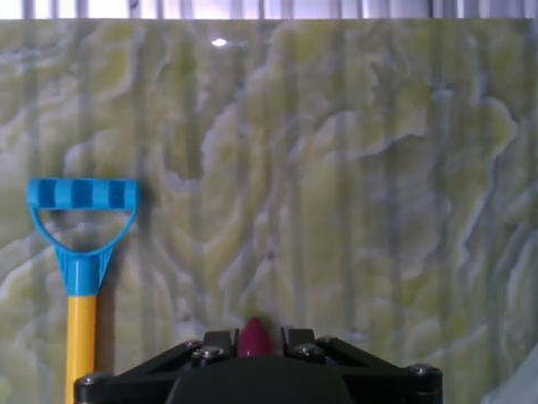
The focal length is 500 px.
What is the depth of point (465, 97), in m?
0.415
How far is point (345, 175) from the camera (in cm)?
40.7
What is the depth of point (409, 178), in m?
0.411
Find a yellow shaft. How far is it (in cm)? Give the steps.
Location: (81, 304)
Endpoints: (68, 349), (94, 350)
Size in the image = √((94 − 68)² + (350 − 349)²) = 26 px
True size ≈ 1.9 cm
Depth = focal length × true size / size in the image = 500 × 1.9 / 26 = 36.5 cm
